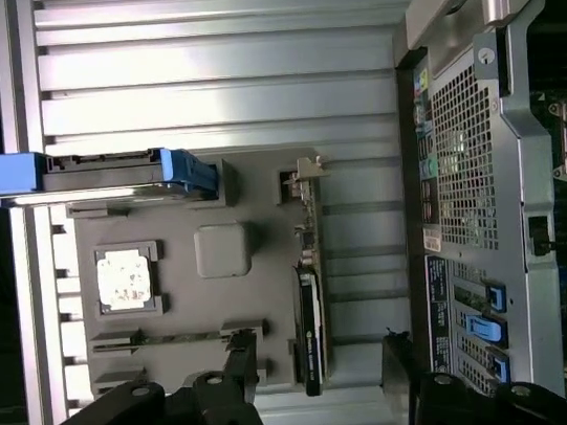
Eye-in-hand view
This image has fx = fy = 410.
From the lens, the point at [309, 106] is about 15 in away.
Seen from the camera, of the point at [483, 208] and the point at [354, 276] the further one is the point at [354, 276].
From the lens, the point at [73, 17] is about 15 in away.
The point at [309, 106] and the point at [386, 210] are 5 in apart.
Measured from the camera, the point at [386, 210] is 15 in away.
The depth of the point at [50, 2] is 15 in.
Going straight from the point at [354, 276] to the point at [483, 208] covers 6 in.
